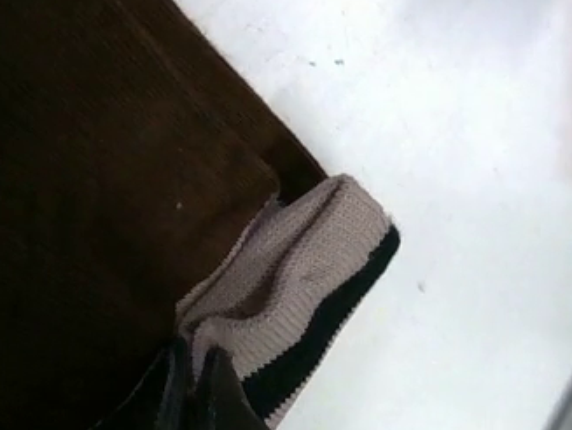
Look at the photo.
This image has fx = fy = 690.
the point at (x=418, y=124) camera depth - 21 cm
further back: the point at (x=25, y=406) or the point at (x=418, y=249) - the point at (x=418, y=249)
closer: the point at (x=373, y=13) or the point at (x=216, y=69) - the point at (x=216, y=69)
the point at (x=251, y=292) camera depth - 15 cm
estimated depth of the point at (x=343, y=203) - 15 cm
